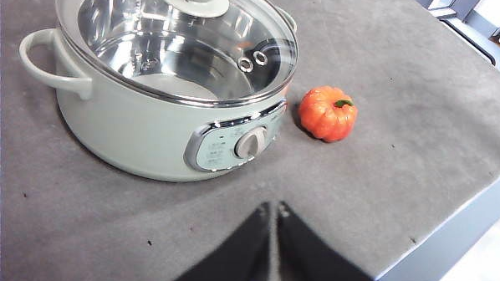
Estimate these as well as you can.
> Camera's-eye view: which sideways move, right or left, would carry the gripper clear of the lid?
A) left B) right
B
> After trading the spots of the lid and the knob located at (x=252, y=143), which way would the lid have moved in the picture, right or left?
A) right B) left
A
> If a printer prints this photo starting from its top edge, which of the lid or the knob gets printed first?
A) the knob B) the lid
B
> With y measured downward from the top of the image, whose center has the lower y number, the lid or the knob?
A) the lid B) the knob
A
